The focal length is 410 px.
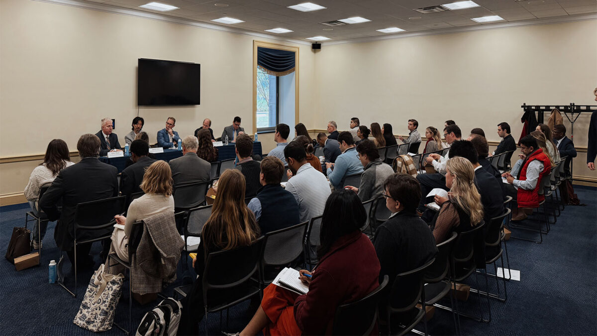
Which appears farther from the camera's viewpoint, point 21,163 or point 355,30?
point 355,30

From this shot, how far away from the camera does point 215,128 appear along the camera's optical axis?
9.72 metres

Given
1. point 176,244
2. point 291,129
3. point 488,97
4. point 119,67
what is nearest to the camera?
point 176,244

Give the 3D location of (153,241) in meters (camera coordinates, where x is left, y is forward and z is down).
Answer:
(1.05, 2.96, 0.53)

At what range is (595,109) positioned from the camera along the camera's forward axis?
807 cm

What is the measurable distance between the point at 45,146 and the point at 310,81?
745 cm

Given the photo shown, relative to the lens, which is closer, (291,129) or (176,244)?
(176,244)

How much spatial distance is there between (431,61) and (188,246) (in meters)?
8.58

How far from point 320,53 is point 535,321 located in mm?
10081

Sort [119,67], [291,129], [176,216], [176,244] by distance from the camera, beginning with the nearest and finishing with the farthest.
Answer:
[176,244] < [176,216] < [119,67] < [291,129]

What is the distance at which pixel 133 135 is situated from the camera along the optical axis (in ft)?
25.0

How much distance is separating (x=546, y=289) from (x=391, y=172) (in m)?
1.82

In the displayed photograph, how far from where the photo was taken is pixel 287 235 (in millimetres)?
2969

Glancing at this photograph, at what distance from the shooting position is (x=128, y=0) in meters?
6.98

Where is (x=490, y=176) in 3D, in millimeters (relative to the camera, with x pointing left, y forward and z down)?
(-1696, 3609, 75)

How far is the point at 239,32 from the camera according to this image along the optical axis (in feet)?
32.7

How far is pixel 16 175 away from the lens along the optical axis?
21.8 feet

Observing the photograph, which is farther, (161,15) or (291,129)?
(291,129)

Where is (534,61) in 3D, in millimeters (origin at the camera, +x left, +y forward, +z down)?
(-5056, 8758, -2274)

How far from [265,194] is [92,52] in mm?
5978

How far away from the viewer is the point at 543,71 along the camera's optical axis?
867 centimetres

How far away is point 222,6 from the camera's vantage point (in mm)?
7445

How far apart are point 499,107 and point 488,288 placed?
6.53 meters
